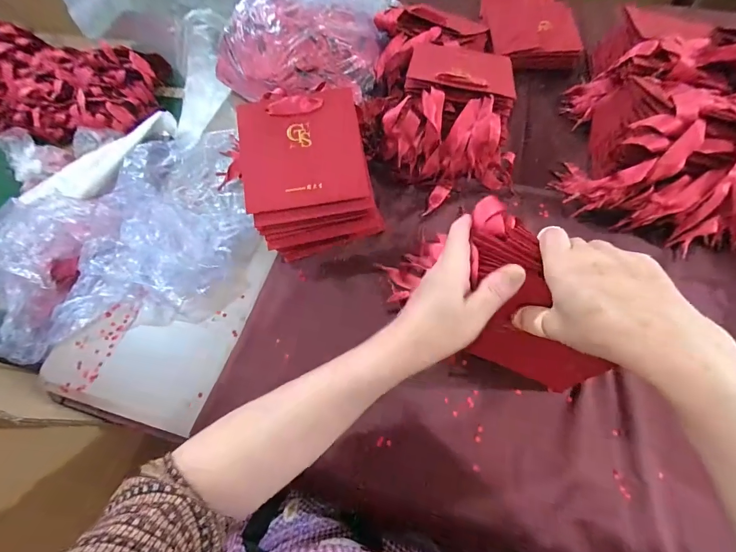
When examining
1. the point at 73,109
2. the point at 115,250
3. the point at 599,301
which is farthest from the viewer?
the point at 73,109

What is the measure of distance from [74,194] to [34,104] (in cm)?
45.6

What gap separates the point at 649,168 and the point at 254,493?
0.523m

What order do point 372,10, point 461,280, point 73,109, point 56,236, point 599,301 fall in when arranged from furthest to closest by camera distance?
point 73,109 > point 372,10 > point 56,236 > point 461,280 > point 599,301

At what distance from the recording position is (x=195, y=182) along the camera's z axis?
0.519m

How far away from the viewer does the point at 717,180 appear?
1.336 feet

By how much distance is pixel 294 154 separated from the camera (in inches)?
16.27

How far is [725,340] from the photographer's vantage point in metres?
0.209

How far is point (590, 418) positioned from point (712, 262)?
0.893 feet

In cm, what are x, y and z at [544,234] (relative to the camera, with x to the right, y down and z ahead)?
(14.6, -3.4, 29.7)

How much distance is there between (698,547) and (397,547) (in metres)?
0.279

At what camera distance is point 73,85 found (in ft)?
2.901

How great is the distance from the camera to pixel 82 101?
0.851 meters

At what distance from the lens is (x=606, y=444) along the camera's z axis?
1.181ft

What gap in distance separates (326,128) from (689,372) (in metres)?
0.389

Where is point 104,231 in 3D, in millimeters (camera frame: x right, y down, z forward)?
(-345, -59, 470)

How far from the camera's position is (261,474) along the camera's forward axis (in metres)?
0.270

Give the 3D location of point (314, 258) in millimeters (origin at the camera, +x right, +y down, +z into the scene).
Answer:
(-70, -23, 469)

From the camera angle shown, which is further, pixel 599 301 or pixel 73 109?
pixel 73 109

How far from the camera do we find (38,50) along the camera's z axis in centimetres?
88.6

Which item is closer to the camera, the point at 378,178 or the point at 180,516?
the point at 180,516

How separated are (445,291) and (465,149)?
26.6 centimetres

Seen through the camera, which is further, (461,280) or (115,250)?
(115,250)
